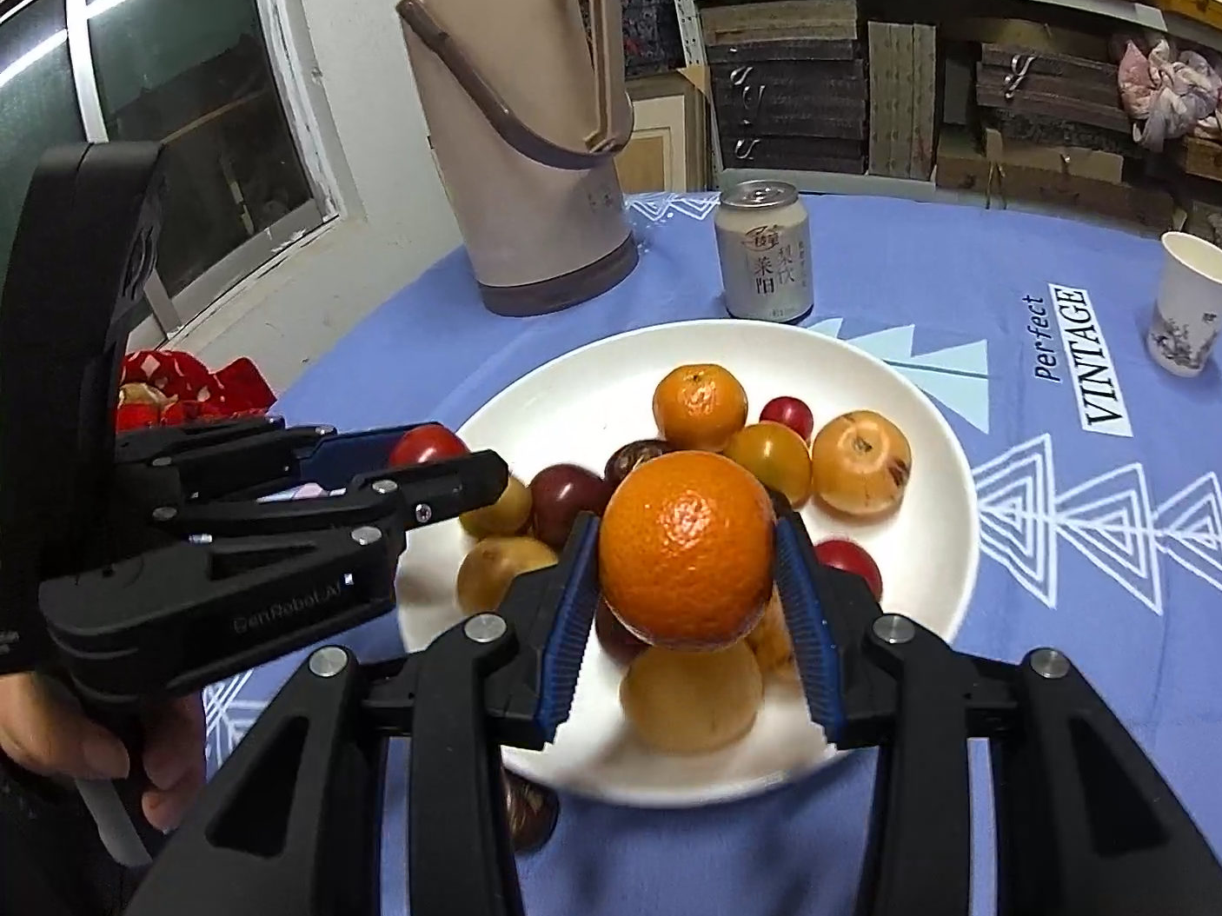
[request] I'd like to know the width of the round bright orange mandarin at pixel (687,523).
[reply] 36 millimeters
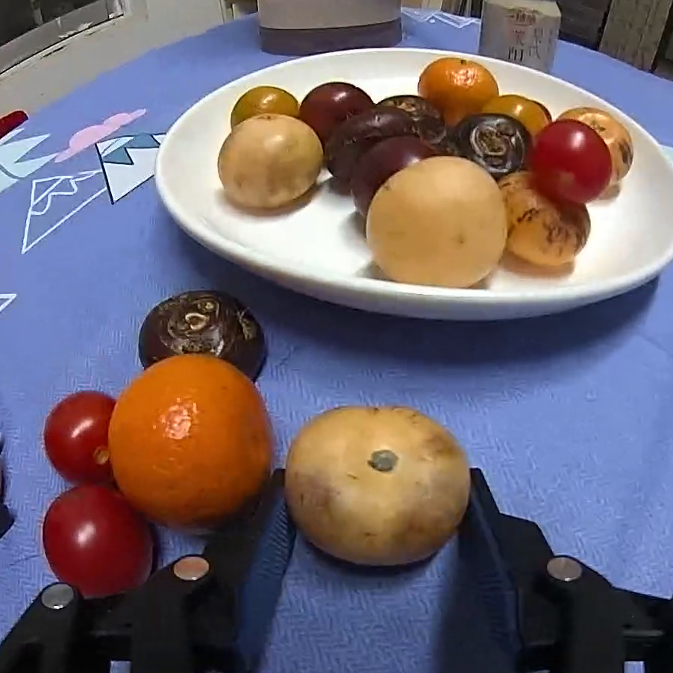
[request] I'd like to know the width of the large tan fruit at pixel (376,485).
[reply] 43 millimeters
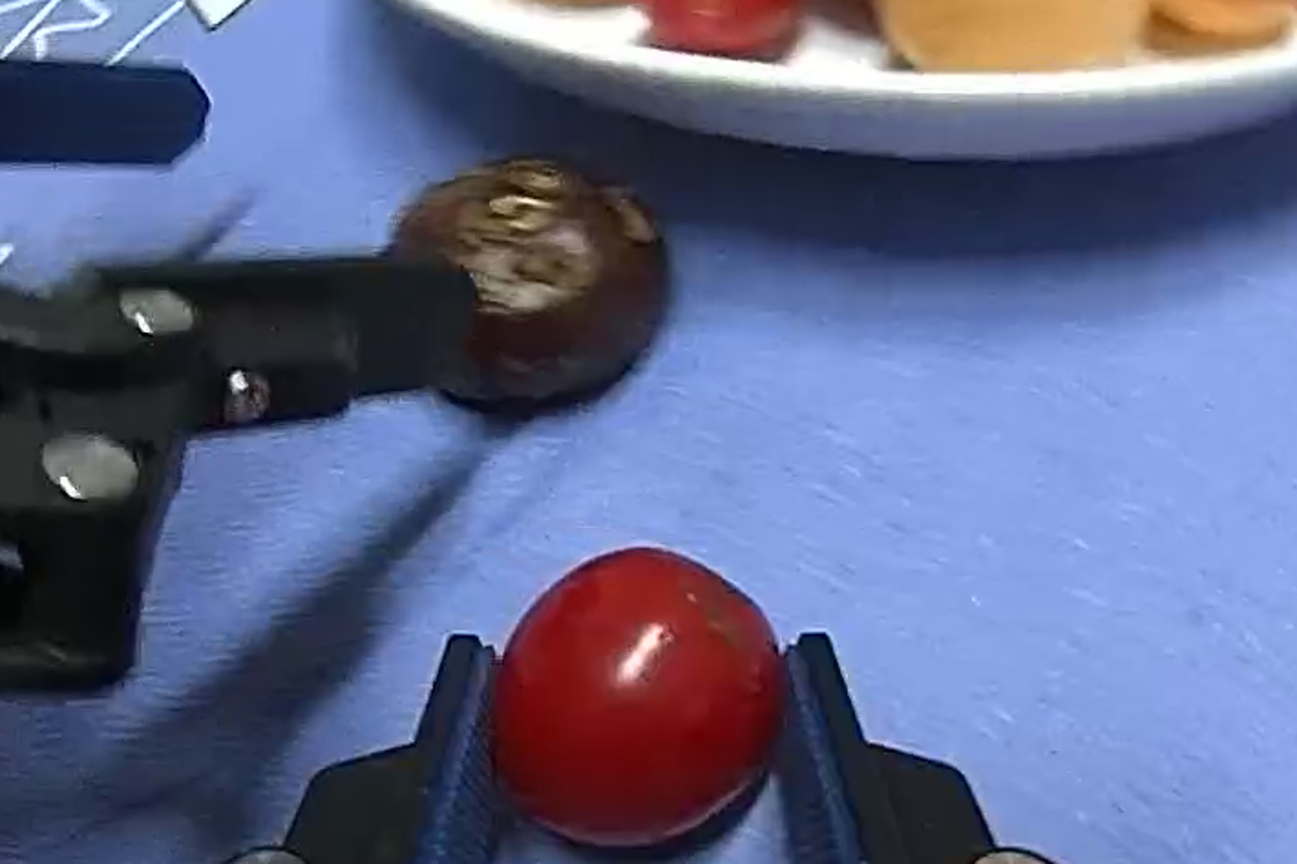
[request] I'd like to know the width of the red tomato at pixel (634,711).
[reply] 29 millimeters
